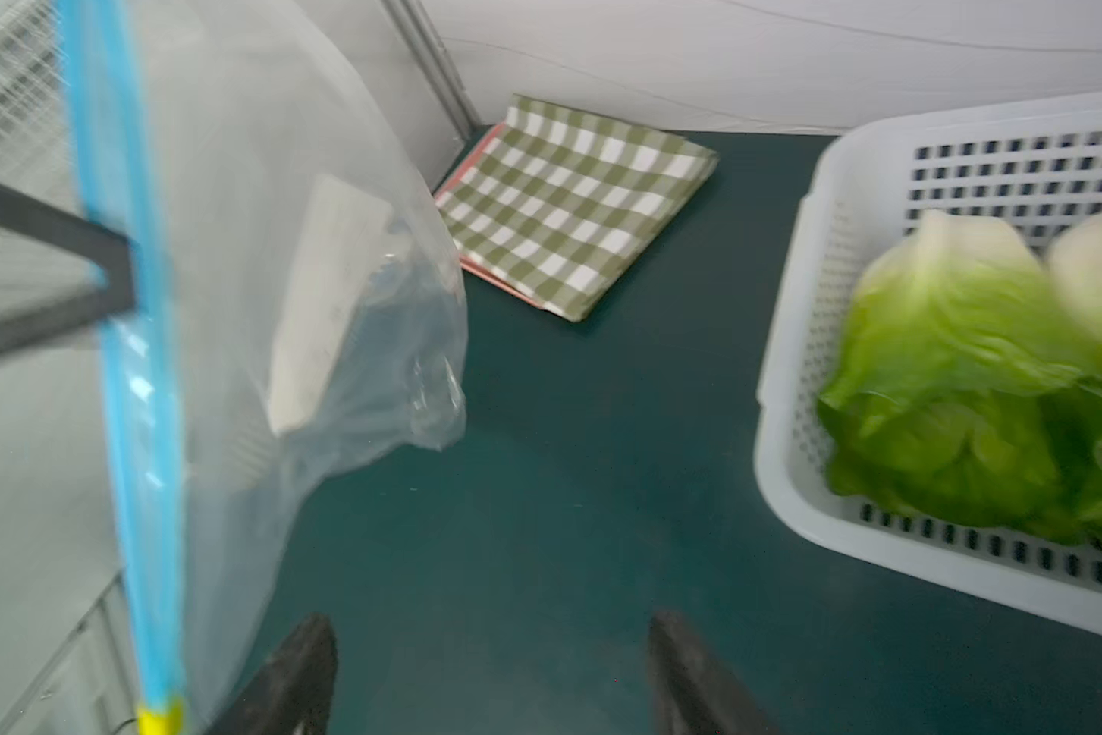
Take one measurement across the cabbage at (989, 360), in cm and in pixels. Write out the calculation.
True size ≈ 14.1 cm
Opposite edges: (938, 517), (1026, 249)
Apparent size = sqrt((1026 - 938)^2 + (517 - 249)^2) = 282 px
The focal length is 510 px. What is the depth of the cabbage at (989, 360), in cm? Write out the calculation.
Depth = focal length * true size / apparent size = 510 * 14.1 / 282 = 25.5 cm
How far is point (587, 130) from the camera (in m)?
0.627
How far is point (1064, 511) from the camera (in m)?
0.243
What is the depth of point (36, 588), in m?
0.576
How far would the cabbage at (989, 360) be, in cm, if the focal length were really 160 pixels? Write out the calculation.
Depth = focal length * true size / apparent size = 160 * 14.1 / 282 = 8.0 cm
